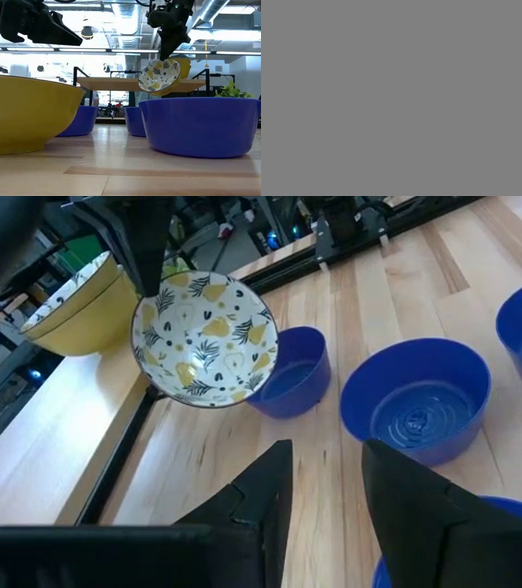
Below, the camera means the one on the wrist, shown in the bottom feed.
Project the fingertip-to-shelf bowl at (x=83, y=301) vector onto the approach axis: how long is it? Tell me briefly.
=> The shelf bowl at (x=83, y=301): 9.2 inches.
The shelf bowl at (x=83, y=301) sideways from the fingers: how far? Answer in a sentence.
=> It's 8.2 inches to the left.
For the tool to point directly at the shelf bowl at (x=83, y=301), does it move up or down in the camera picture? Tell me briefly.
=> Direction: up.
